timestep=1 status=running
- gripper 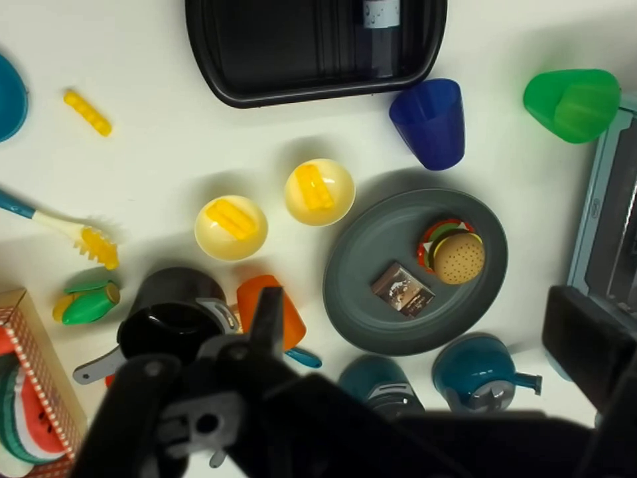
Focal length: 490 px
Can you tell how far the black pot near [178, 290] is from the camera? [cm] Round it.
53 centimetres
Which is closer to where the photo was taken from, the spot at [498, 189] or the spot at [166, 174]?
The spot at [166, 174]
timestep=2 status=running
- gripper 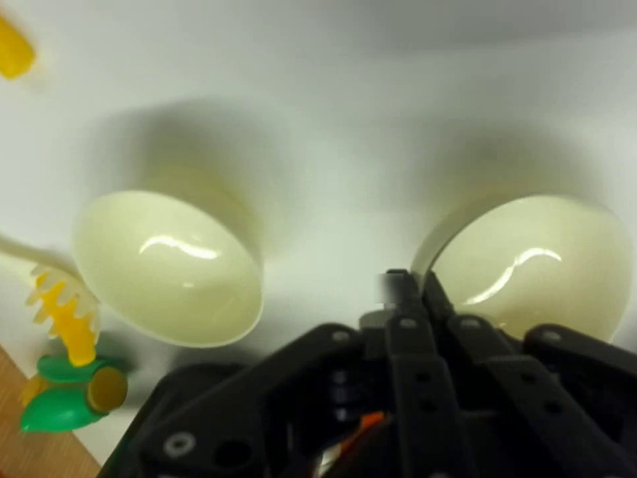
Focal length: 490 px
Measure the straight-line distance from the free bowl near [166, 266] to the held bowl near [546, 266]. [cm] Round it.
17 centimetres
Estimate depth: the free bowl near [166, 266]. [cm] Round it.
24 centimetres
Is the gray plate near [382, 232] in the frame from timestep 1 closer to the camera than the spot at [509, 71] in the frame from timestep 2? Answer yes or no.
No
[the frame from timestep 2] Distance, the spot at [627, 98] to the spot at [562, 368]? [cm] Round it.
10 centimetres
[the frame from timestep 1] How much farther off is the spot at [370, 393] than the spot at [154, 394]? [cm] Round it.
57 centimetres
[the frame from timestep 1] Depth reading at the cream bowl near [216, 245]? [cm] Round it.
57 centimetres
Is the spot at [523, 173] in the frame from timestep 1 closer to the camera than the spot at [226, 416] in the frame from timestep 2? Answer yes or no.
No
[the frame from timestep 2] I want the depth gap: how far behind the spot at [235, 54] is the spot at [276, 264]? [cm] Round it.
6 centimetres
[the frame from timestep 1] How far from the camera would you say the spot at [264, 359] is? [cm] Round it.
11 centimetres
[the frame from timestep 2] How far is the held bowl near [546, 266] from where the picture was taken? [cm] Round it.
19 centimetres
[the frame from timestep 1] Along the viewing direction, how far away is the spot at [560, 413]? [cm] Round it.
89 centimetres
